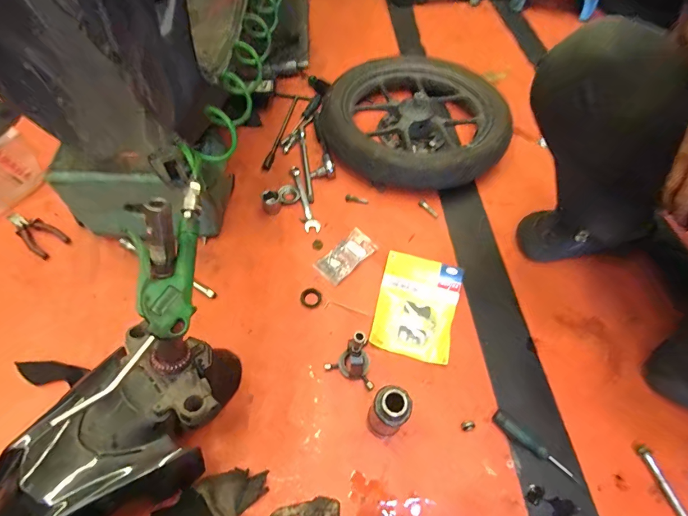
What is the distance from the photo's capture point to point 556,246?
73.8 cm

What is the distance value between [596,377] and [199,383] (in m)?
0.67

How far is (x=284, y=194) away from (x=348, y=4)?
1104 mm

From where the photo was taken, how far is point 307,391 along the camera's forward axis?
0.62 meters

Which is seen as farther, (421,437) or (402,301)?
(402,301)

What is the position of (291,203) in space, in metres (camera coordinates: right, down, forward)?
(-0.123, -0.127, 0.832)

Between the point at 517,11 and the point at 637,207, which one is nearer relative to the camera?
the point at 637,207

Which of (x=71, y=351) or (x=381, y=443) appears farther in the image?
(x=71, y=351)

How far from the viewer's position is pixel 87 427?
473 mm

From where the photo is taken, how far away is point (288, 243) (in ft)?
2.55

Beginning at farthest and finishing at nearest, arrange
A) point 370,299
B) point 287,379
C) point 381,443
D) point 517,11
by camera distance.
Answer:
point 517,11 > point 370,299 > point 287,379 > point 381,443

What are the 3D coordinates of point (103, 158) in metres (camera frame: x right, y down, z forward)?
(-0.432, -0.179, 0.637)

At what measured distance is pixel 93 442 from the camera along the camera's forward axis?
1.531 ft

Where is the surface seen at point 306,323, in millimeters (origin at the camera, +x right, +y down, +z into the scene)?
(-73, 125, 679)

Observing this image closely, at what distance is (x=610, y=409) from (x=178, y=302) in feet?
2.31

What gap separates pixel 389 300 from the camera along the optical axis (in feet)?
2.27

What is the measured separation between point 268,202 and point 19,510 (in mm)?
616

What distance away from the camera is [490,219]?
814 mm

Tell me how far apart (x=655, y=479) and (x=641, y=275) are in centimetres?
38.3

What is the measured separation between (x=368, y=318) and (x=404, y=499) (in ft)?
0.94

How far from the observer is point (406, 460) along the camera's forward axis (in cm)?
55.9

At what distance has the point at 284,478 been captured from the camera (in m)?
0.54

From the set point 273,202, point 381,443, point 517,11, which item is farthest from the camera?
point 517,11
